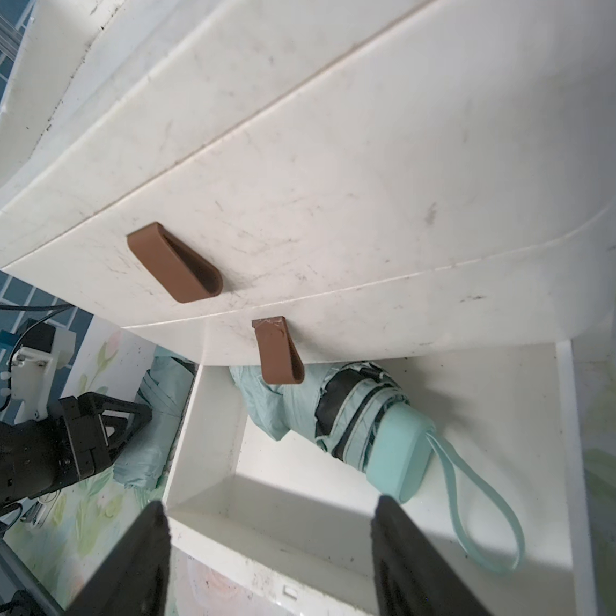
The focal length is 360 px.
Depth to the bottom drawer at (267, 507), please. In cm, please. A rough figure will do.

I'd say 30 cm.

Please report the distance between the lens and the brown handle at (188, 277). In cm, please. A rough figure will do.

Maybe 14 cm.

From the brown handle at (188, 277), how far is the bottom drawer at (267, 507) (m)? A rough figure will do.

The distance is about 0.23 m.

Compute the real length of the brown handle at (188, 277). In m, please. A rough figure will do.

Best guess, 0.04 m.

